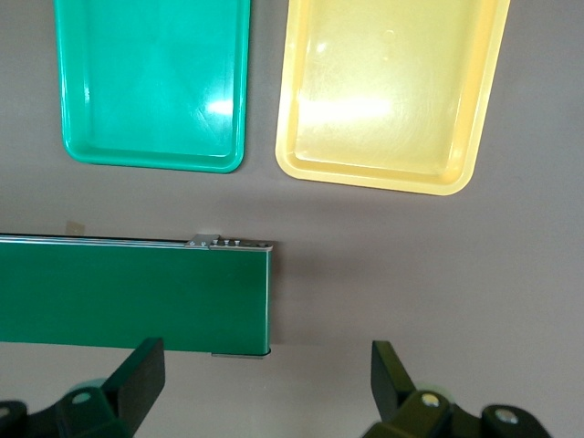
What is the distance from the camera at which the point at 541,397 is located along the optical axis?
557mm

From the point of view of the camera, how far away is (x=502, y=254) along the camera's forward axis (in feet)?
1.688

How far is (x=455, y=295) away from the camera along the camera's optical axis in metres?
0.529

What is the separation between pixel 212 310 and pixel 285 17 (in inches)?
15.86

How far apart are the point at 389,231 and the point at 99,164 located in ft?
1.390

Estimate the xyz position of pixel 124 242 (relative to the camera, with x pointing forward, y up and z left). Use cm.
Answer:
(47.7, -3.0, 23.1)

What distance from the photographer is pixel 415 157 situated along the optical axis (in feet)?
1.621

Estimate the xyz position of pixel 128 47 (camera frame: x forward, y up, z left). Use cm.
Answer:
(47.7, 23.6, 22.7)

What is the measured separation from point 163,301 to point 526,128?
0.549 metres

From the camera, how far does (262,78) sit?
480 mm

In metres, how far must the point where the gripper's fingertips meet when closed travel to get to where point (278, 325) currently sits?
0.401

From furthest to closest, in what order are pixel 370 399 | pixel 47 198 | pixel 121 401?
pixel 370 399, pixel 47 198, pixel 121 401

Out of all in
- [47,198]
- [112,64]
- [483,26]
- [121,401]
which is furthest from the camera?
[47,198]

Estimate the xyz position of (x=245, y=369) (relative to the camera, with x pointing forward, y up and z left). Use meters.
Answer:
(0.569, -0.240, 0.078)

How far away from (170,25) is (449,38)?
0.371 metres

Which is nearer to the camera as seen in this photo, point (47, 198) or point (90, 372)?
point (47, 198)

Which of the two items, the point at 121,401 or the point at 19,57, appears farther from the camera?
the point at 19,57

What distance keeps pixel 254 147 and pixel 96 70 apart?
0.242 m

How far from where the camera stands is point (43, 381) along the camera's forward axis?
0.590 m

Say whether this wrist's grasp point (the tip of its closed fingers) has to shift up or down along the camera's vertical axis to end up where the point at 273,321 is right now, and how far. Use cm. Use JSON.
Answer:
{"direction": "down", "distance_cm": 9.8}

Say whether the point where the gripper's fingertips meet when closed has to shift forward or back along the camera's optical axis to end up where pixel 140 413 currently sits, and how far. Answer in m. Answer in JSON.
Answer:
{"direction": "back", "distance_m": 0.037}

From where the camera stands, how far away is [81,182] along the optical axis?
51.9cm

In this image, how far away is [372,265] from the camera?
20.70 inches

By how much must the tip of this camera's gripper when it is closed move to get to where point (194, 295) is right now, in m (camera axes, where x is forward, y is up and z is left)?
(0.310, -0.041, 0.123)

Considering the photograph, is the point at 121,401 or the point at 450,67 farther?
the point at 450,67

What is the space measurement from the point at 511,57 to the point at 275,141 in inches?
13.08

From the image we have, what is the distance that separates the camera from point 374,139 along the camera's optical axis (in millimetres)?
491
